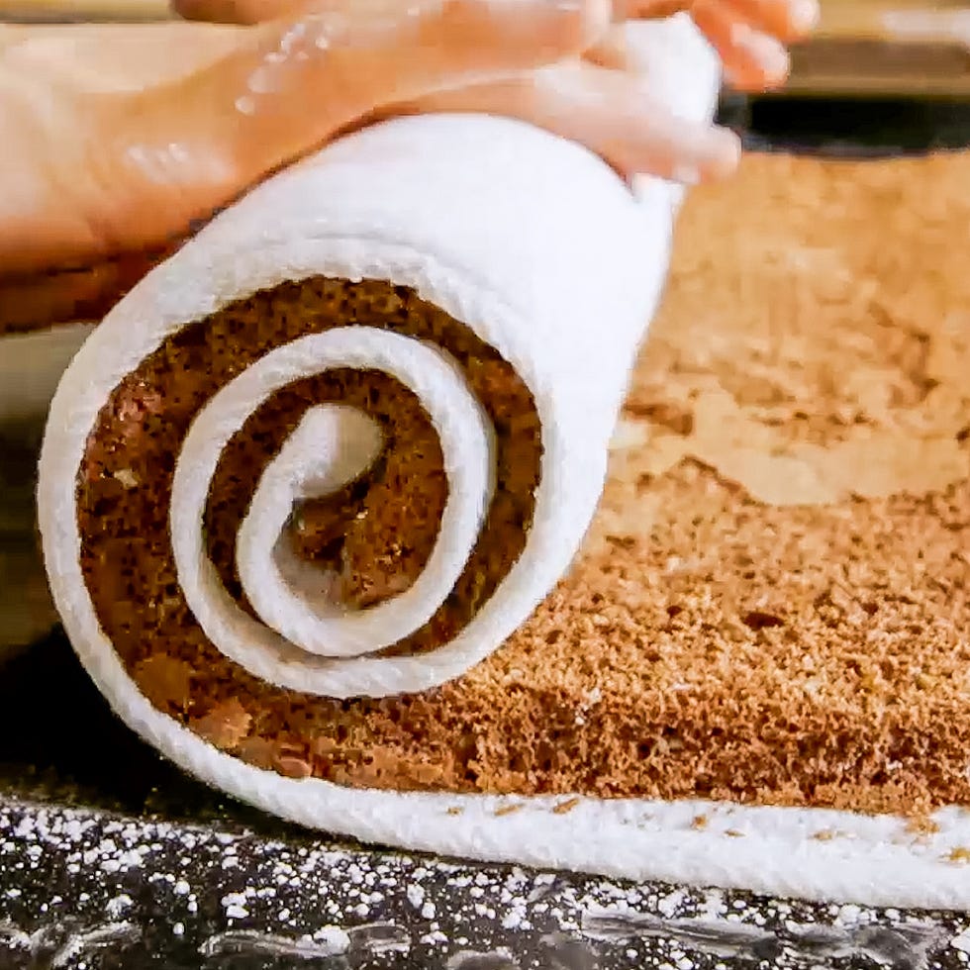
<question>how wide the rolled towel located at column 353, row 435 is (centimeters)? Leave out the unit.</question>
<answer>10.4</answer>
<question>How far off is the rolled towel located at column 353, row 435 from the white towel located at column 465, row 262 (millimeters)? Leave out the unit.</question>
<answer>43</answer>
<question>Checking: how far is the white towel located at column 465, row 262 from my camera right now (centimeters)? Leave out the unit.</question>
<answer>40.0</answer>
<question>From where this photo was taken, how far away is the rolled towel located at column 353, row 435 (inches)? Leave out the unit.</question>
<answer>16.4</answer>
